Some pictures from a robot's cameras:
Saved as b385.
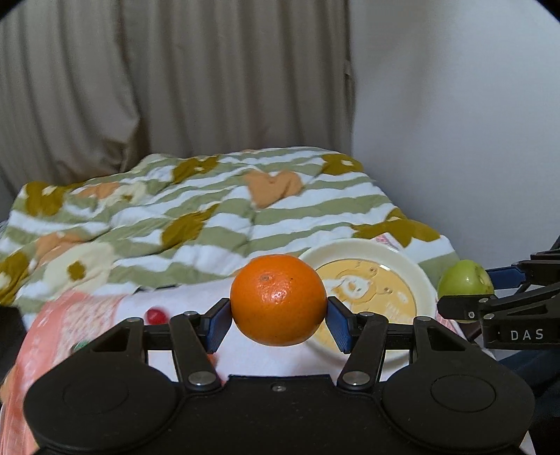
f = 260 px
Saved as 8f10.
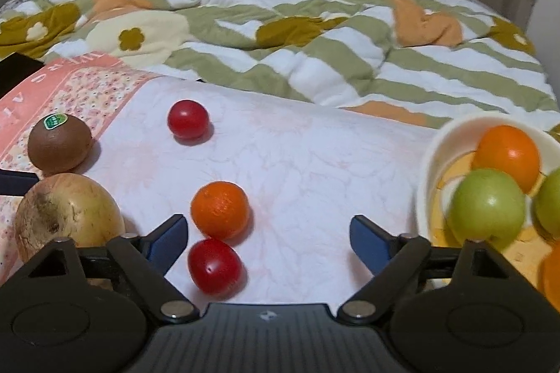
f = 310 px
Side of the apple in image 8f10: left.
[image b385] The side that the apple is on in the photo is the right.
